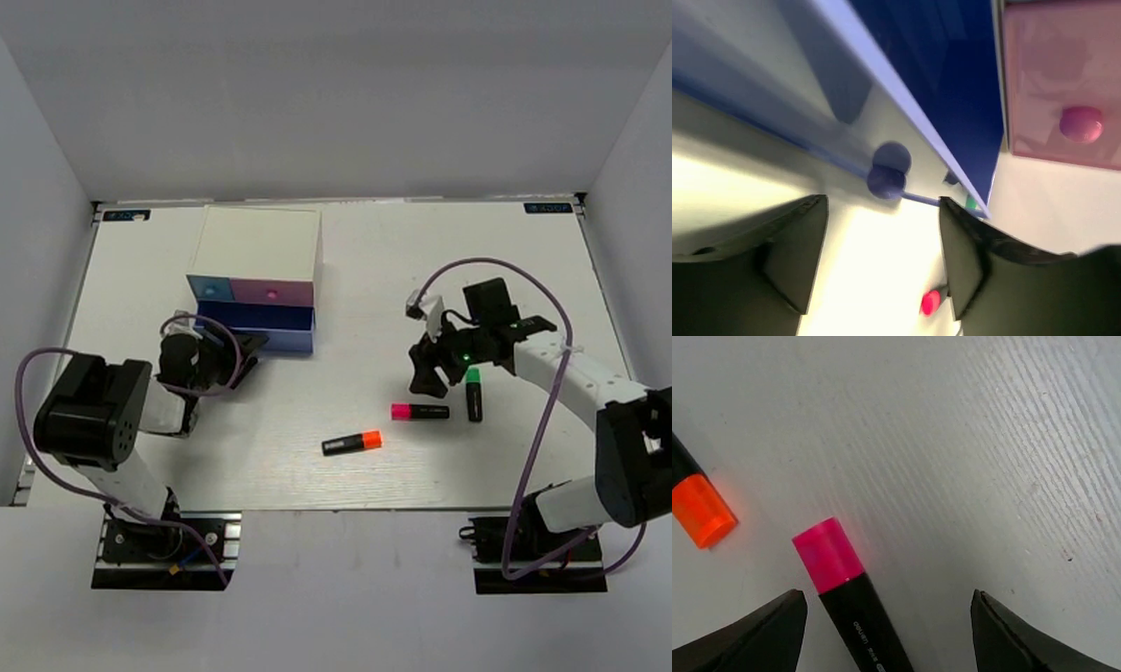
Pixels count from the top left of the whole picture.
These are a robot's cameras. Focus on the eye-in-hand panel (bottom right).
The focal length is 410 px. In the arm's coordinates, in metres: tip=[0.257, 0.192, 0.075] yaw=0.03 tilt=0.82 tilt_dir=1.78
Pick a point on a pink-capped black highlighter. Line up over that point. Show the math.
Pink-capped black highlighter: at (859, 617)
Where the gripper would land: (916, 577)
Offset right in the picture ≈ -0.027 m
Offset up in the picture ≈ -0.019 m
Picture right, in the arm's axes = (cos(yaw), sin(yaw)) = (cos(0.03), sin(0.03)) = (1.000, 0.030)
Picture up, in the arm's axes = (-sin(yaw), cos(yaw)) = (-0.030, 1.000)
Move = offset right × picture right + offset up × picture up = -0.027 × (1.000, 0.030) + (-0.019) × (-0.030, 1.000) = (-0.026, -0.020) m
Target = tip + move = (0.257, 0.192) + (-0.026, -0.020) = (0.231, 0.172) m
Distance to move = √((-0.026)² + (-0.020)²) = 0.033 m
Lined up to begin with (within 0.02 m)? 0.033 ≥ 0.02, so no
